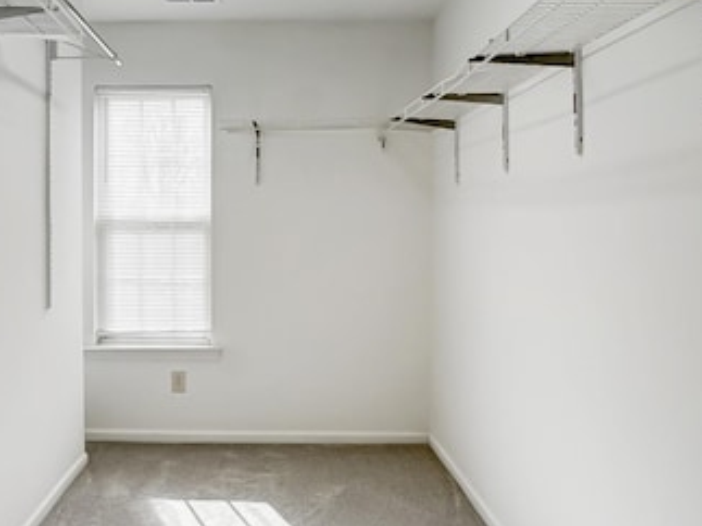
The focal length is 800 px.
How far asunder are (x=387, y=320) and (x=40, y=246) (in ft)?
7.46

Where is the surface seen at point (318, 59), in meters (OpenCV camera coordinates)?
(-0.21, -1.26, 4.93)

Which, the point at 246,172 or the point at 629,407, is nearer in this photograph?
the point at 629,407

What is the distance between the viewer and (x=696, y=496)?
2.06 meters

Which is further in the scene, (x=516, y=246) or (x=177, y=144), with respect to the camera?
(x=177, y=144)

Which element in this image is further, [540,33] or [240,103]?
[240,103]

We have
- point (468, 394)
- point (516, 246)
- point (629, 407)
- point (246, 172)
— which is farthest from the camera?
point (246, 172)

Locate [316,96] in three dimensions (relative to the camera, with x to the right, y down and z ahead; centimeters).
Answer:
(-22, -103, 494)

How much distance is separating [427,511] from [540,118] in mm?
1946

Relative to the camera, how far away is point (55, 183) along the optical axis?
3807 millimetres

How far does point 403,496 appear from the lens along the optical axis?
13.6ft

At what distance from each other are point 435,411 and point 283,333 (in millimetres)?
1022

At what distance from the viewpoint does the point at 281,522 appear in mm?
3709

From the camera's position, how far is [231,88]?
4.89 meters

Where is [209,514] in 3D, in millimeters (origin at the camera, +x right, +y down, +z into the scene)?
(-668, 1169, 3794)

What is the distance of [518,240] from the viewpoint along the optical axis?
132 inches

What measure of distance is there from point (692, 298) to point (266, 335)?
328 cm

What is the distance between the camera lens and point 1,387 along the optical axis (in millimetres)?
3062

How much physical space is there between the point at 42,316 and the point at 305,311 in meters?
1.82

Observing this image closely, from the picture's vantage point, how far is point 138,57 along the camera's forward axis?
4.81m

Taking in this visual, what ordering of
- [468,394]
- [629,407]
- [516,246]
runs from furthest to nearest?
[468,394] → [516,246] → [629,407]

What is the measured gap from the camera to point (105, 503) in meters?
3.86

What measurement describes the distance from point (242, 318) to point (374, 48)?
1.87 metres
